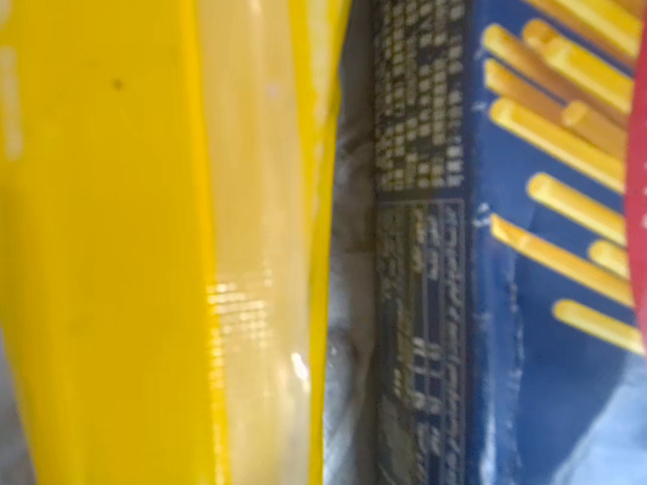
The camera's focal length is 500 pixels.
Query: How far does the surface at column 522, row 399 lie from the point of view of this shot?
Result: About 8.4 cm.
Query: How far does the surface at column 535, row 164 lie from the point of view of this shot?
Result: About 8.2 cm.
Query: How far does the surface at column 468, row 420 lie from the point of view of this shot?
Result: About 8.6 cm.
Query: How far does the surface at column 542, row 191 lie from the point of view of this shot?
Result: About 8.2 cm.
